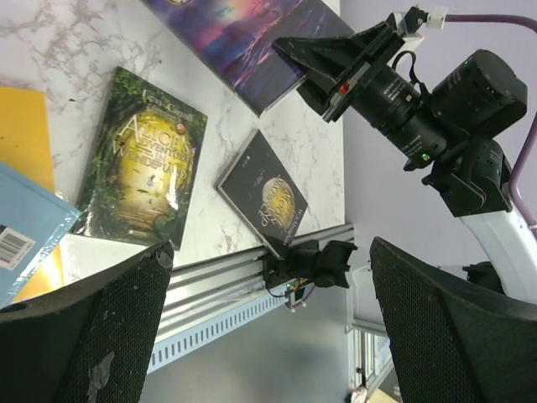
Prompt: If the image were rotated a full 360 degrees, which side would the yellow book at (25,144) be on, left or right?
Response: left

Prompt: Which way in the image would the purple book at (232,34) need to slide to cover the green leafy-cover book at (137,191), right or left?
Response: left

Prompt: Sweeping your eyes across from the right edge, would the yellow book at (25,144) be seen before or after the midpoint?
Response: after

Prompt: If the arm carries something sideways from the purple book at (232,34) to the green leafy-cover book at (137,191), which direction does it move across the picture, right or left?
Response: left

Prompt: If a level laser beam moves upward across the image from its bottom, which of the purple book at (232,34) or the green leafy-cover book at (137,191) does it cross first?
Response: the green leafy-cover book

